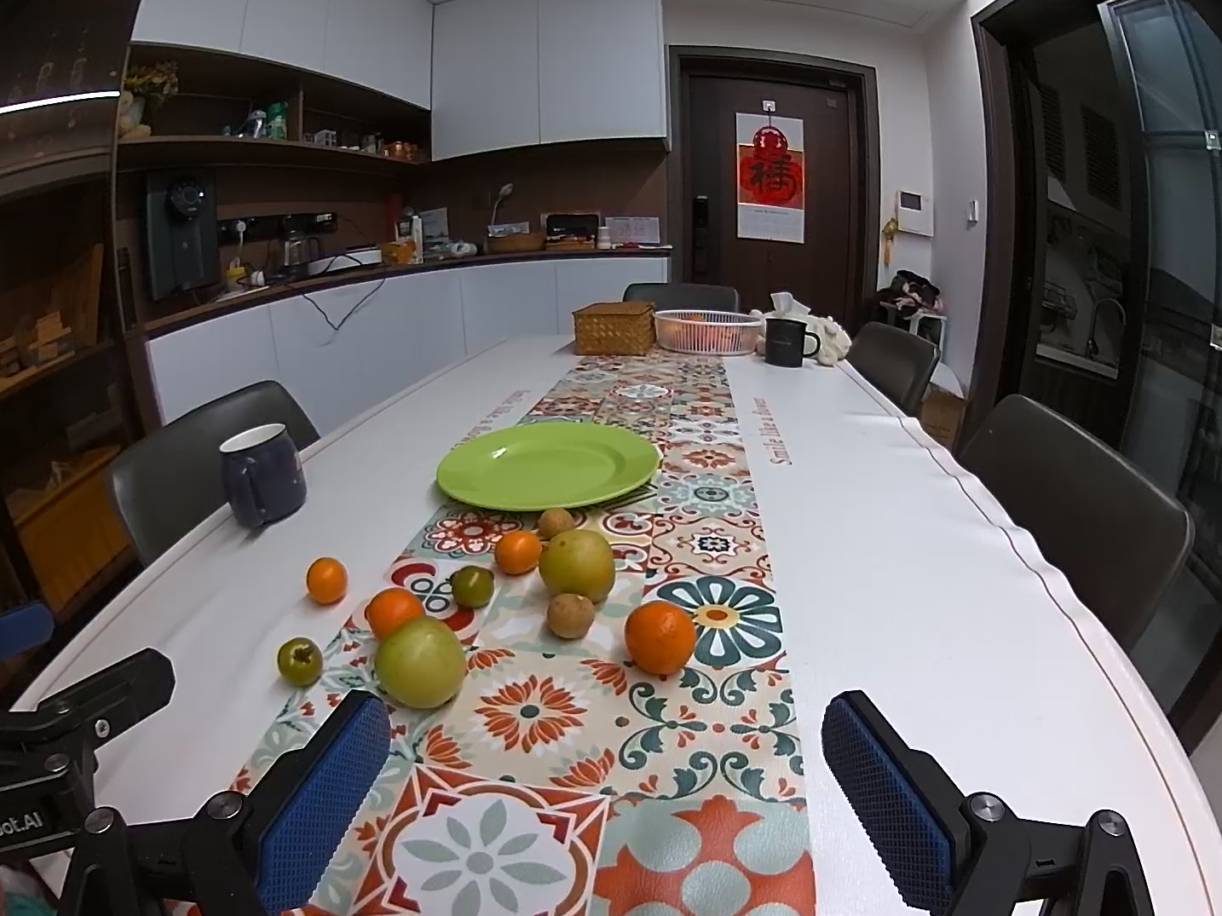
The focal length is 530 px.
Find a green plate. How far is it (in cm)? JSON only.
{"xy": [554, 463], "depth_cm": 54.5}
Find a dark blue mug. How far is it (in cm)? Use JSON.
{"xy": [260, 463], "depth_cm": 42.5}
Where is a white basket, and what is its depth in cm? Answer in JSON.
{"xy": [682, 329], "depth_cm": 107.8}
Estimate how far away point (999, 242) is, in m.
1.288
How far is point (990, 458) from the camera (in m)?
0.511
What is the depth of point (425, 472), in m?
0.550
